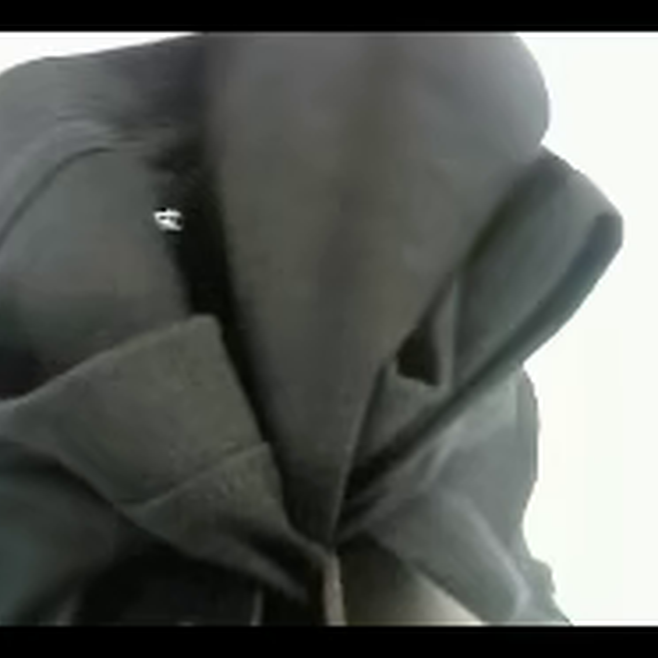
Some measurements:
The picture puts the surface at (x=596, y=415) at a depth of 466 millimeters.
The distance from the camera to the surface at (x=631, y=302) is 479 millimeters.
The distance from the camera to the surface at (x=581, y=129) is 499 millimeters.
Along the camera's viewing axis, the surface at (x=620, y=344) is 474 millimeters out.
